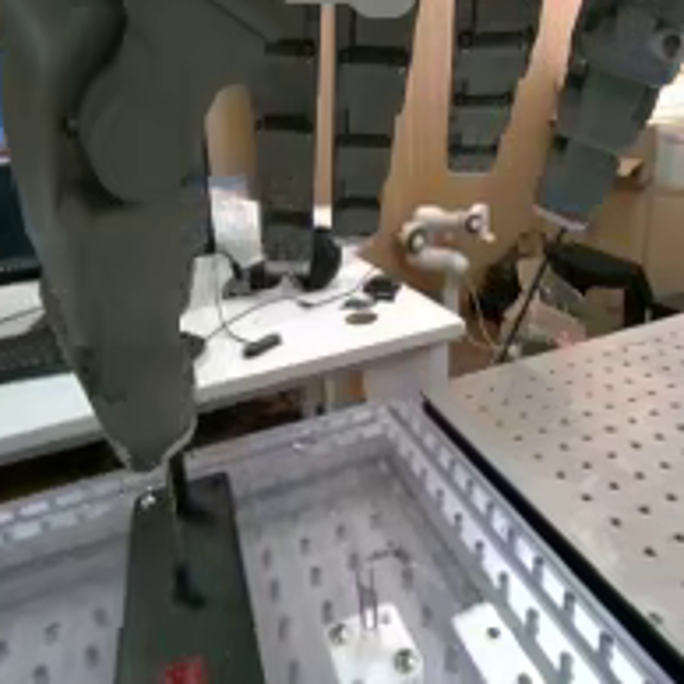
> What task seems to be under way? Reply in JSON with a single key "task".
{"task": "working with a dark board and small parts in a perforated tray, though the exact step is unclear"}
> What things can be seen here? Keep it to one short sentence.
There is a perforated tray, white plates with screws, a dark board, a metal surface with holes, a white desk with headphones and cables, and a small white robot arm.
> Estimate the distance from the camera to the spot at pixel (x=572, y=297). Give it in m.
2.45 m
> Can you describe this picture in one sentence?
A close-up robot workspace view shows a grey perforated tray with metal parts in it, a dark gripper-like shape on the left, and a cluttered white desk behind.
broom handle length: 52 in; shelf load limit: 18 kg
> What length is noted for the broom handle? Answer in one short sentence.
The broom handle is noted as 52 in long.
